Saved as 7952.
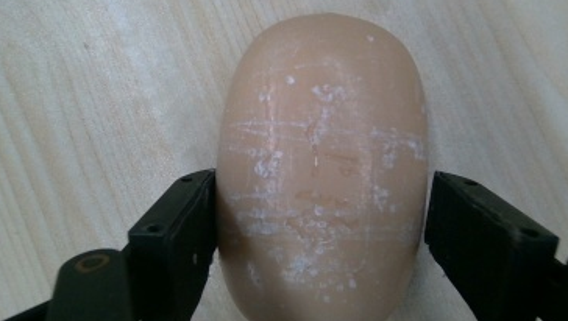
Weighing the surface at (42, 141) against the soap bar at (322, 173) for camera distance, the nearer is the soap bar at (322, 173).
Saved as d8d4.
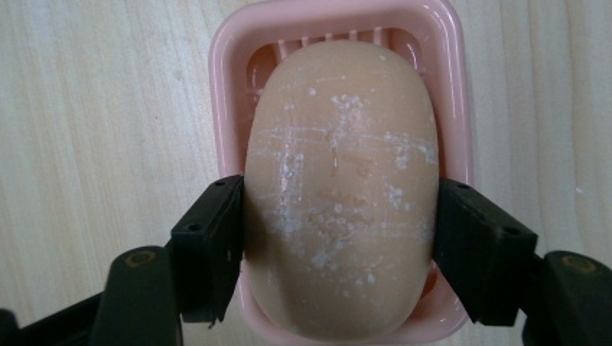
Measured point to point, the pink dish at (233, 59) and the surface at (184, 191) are 7 cm apart.
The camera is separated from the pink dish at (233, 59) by 11 cm.
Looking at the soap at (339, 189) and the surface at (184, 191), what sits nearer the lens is the soap at (339, 189).
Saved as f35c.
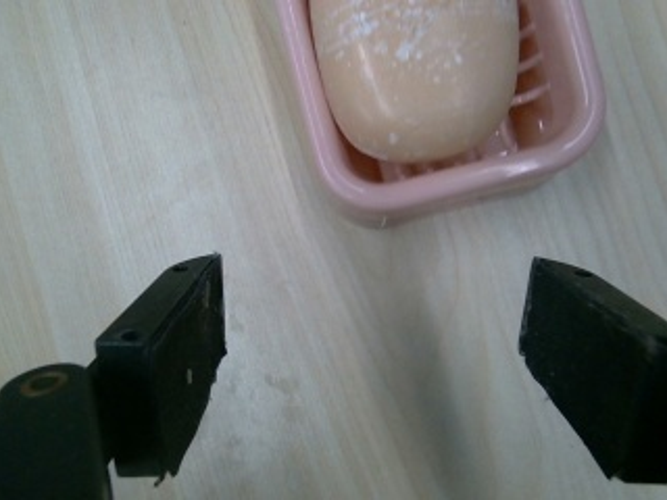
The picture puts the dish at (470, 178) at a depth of 13 cm.
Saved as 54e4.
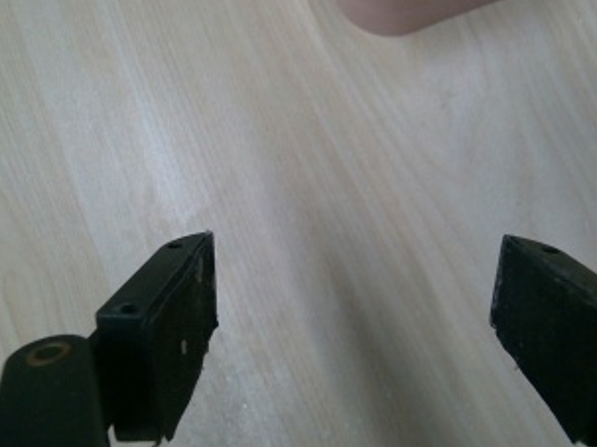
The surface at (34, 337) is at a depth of 16 cm.
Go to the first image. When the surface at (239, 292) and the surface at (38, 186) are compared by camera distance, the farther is the surface at (38, 186).
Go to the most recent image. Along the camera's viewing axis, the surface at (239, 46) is 16 cm out.
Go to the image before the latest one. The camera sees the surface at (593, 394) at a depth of 8 cm.
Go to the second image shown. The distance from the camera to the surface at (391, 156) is 7 cm.
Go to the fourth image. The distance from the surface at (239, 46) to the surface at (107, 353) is 13 cm.
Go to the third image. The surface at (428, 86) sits 12 cm from the camera.
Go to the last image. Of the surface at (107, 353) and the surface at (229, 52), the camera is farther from the surface at (229, 52).
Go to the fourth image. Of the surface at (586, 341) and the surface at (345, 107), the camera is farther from the surface at (345, 107).
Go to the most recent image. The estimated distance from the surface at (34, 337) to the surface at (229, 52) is 13 cm.
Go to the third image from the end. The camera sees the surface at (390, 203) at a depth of 7 cm.
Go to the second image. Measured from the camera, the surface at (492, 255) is 7 cm away.
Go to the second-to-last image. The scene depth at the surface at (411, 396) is 16 cm.
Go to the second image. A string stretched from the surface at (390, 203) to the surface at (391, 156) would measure 1 cm.
